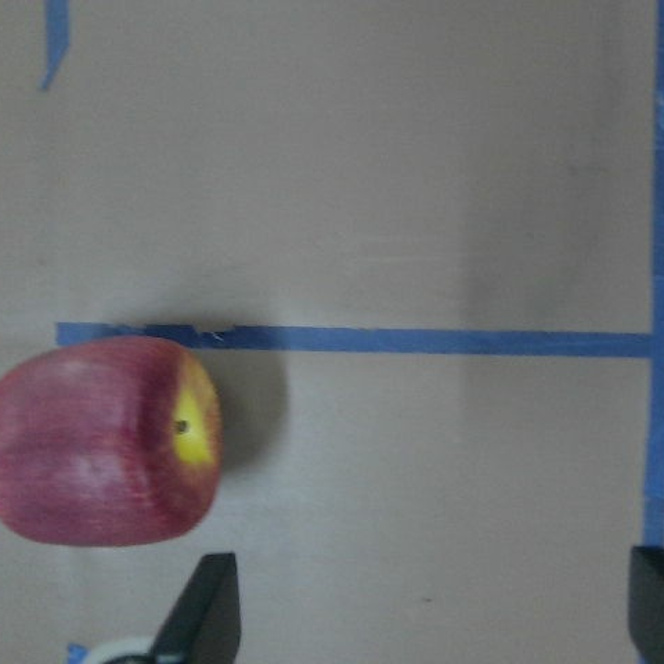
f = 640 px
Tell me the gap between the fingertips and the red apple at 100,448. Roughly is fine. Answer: 0.12m
